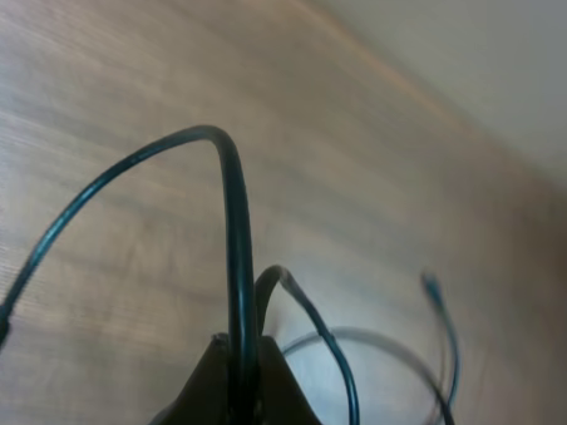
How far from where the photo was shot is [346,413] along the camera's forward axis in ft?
1.384

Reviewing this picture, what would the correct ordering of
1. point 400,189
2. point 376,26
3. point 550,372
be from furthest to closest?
point 550,372 > point 400,189 > point 376,26

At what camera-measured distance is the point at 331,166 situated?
44.1 cm

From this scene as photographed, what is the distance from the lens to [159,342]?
323 millimetres

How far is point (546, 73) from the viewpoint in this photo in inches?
18.52

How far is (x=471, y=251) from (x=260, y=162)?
33.2 centimetres

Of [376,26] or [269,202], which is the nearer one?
[269,202]

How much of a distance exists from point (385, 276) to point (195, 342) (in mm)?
232

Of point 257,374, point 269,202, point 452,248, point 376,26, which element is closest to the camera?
point 257,374

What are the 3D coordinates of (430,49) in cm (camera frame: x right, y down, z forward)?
(16.6, -18.6, 47.7)

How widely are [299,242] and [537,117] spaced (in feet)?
1.216

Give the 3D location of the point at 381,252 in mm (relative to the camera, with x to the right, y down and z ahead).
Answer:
(109, 45, 470)

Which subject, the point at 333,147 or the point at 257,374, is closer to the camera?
the point at 257,374

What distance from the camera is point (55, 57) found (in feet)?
0.980

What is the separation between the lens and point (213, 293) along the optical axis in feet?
1.160

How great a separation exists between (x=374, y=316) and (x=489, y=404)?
0.239m

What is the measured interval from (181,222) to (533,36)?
0.394 meters

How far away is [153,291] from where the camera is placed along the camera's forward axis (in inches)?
12.76

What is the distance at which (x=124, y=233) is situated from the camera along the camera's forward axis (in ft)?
1.035

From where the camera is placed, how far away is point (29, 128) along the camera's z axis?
0.933 ft

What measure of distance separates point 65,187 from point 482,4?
413mm

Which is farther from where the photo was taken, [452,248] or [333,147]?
[452,248]

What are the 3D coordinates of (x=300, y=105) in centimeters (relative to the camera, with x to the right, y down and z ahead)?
(1.7, -11.0, 42.5)
